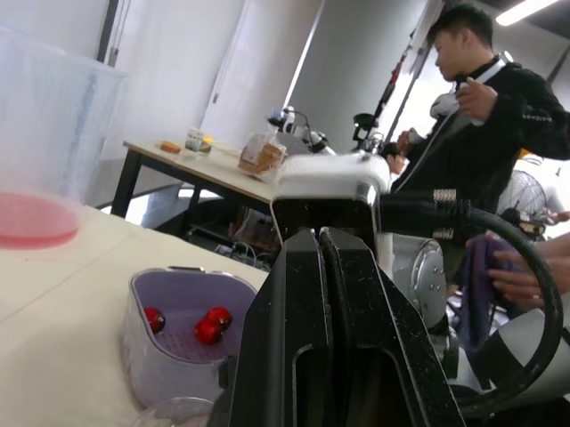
Guess how far the spot at pixel x=155, y=344 is from the lens. Answer in millimetres. No need to be exact. It's 289 mm away.
Nearer to camera: the spot at pixel x=24, y=326, or the spot at pixel x=200, y=181? Closer: the spot at pixel x=24, y=326
distance from camera to the spot at pixel x=442, y=286, in millimetres? No need to be exact. Roughly 277 mm.
What's the camera depth reading for the spot at pixel x=146, y=381, in millimetres? No need to be exact. 298 mm or so.
Estimate the real-world distance between the spot at pixel x=155, y=344 and the spot at pixel x=200, y=181. Answer in millimetres. No need to be exact. It's about 1031 mm.
What is the direct line distance between the spot at pixel x=78, y=135 and the spot at pixel x=146, y=381, in millimetres? No need to be exact. Roughly 352 mm.
please estimate depth for the spot at pixel x=78, y=135
Answer in millimetres. No need to be exact. Roughly 479 mm.
